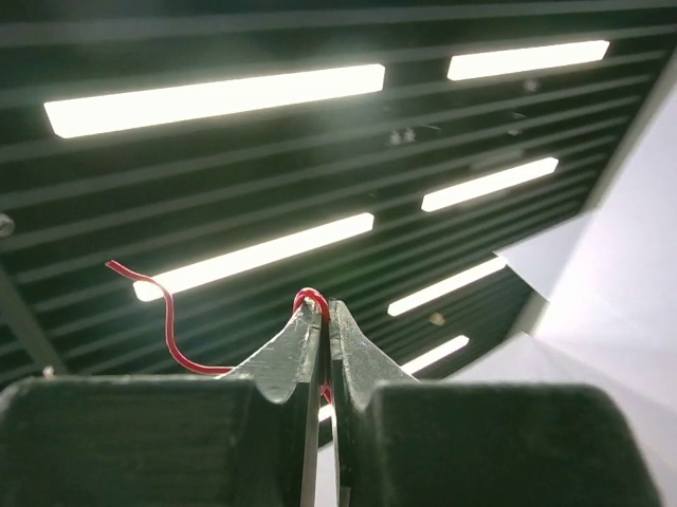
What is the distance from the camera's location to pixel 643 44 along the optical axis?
2.650 meters

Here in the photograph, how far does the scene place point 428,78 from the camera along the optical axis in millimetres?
1903

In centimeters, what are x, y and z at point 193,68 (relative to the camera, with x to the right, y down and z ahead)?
(-44.3, -61.1, 132.9)

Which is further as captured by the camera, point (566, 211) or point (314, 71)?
point (566, 211)

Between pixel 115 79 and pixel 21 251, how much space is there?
0.697 m

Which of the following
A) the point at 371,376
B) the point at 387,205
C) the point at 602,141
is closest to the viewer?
the point at 371,376

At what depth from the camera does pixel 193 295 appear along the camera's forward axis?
193.3cm

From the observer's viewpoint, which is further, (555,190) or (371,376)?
(555,190)

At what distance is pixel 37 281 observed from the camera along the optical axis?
4.991 feet

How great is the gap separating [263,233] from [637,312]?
4.998ft

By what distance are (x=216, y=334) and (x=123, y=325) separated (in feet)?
1.572

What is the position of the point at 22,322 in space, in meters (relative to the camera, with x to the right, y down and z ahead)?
(-1.170, 0.249, 1.560)

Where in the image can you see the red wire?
(169, 315)

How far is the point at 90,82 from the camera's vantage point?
120.8 centimetres

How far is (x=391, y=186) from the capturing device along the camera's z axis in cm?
228.2

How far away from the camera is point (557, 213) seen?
3594mm

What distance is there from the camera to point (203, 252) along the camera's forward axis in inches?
71.95

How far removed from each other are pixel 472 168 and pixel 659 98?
5.539 feet
